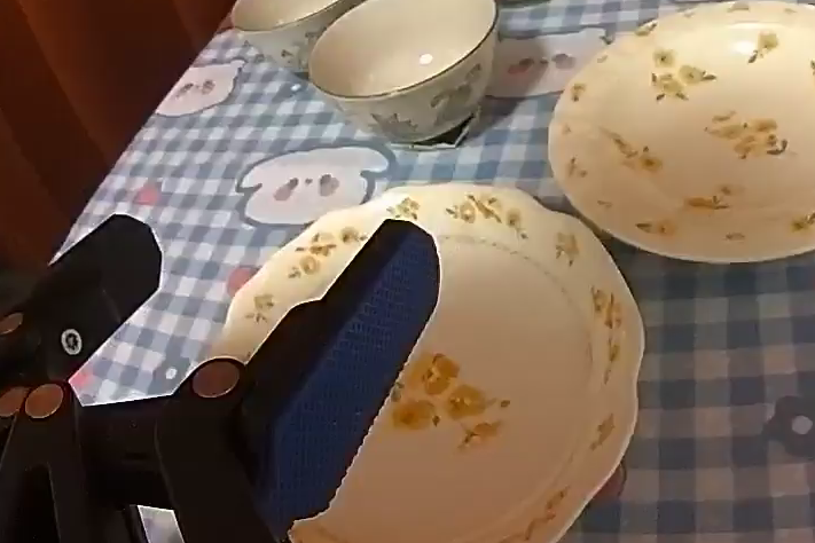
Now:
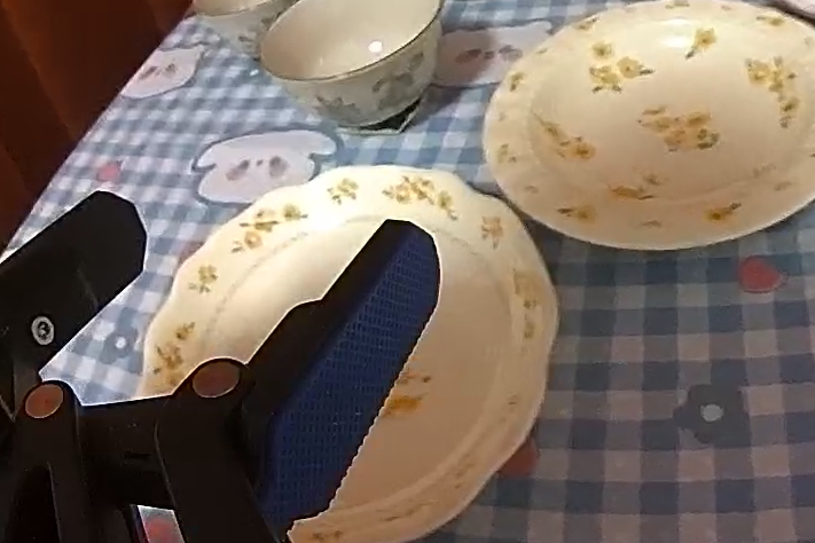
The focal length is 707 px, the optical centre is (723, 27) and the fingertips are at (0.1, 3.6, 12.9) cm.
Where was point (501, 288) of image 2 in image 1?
[578, 306]
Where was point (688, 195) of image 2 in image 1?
[765, 204]
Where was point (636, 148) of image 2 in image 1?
[706, 157]
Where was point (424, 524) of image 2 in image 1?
out of view
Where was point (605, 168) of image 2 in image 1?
[678, 179]
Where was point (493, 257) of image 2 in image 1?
[568, 275]
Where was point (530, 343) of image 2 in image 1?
[615, 364]
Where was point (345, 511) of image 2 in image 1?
out of view
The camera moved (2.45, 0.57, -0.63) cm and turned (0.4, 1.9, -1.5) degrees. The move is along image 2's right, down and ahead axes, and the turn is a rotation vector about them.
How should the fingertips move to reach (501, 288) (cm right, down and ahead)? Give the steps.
Match in image 1: (578, 306)
Lens distortion: too large to triangulate
Estimated depth ≈ 29.5 cm
Right of the camera ≈ -10.1 cm
Down from the camera ≈ 11.9 cm
From the fingertips = (right, down, depth) − fingertips = (-10.1, 11.9, 29.5) − (0.1, 3.6, 12.9) = (-10.2, 8.3, 16.6) cm
Between the fingers? no
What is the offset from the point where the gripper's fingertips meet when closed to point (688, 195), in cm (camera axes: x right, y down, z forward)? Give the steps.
Match in image 1: (765, 204)
Lens distortion: small
With the camera's turn undone = (765, 204) rotated by (-0.4, -1.9, 1.5) degrees = (737, 210)
Disparity in x = 737 − 688 = 49 px
Pixels from centre = 737 − 723 = 14 px
Depth = (focal length × move right − pixels from centre × move ahead) ÷ disparity = (707 × 2.45 − 14 × (-0.63)) ÷ 49 = (1732.15 − (-8.82)) ÷ 49 = 1740.97 ÷ 49 = 35.5 cm
Right of the camera ≈ -1.8 cm
Down from the camera ≈ 8.6 cm
From the fingertips = (right, down, depth) − fingertips = (-1.8, 8.6, 35.5) − (0.1, 3.6, 12.9) = (-1.9, 5.0, 22.6) cm
Between the fingers? no
